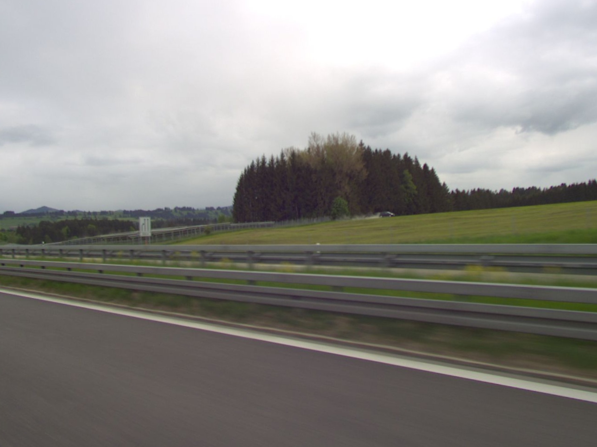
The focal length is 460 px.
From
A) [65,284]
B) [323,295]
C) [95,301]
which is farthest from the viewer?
[65,284]

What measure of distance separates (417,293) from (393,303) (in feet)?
4.46

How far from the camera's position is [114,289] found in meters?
11.4

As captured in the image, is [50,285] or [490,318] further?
[50,285]

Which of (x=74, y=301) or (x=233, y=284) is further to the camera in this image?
(x=74, y=301)

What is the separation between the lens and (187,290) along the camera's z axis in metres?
9.56

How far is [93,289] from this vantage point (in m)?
11.9

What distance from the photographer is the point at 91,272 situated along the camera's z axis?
13.7 metres

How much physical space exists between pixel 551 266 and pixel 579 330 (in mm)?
3247

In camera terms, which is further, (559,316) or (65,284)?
(65,284)

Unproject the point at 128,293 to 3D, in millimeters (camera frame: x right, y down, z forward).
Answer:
(-4126, 1662, 11023)

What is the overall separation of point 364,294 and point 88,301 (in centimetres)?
729

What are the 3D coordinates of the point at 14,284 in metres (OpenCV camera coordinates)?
(-9.66, 2.04, 15.26)

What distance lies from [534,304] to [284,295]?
12.6ft

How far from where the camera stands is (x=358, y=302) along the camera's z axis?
706 centimetres

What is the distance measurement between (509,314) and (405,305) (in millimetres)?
1341

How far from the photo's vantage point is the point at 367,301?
7.04 m

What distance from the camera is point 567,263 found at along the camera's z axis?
313 inches

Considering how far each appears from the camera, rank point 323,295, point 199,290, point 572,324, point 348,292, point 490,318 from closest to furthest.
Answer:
point 572,324 < point 490,318 < point 323,295 < point 348,292 < point 199,290

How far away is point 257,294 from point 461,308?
145 inches

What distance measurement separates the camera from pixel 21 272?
619 inches

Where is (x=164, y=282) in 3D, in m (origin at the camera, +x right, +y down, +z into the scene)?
(-2.94, 1.25, 10.01)

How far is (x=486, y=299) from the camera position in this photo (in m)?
7.12
